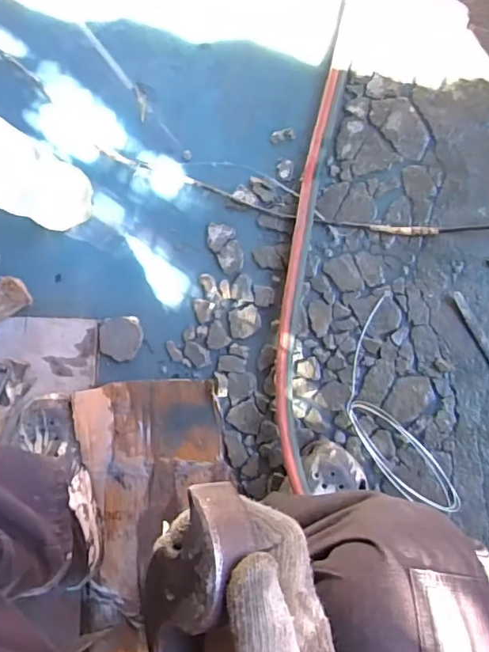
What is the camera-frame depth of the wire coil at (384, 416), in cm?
68.2
